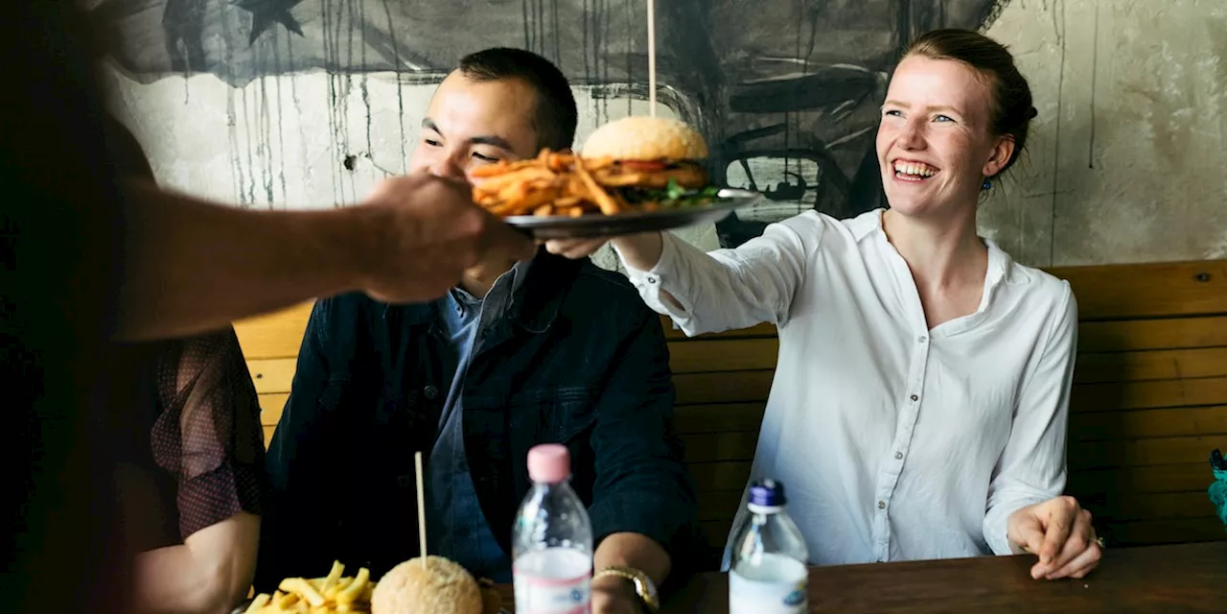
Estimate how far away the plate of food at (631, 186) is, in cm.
111.3
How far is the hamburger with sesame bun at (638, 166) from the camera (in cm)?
119.6
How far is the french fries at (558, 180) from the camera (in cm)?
108.2
